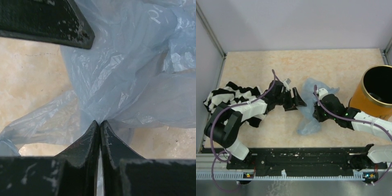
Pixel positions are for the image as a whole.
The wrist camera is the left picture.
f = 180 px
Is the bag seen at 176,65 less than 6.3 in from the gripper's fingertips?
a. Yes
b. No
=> a.
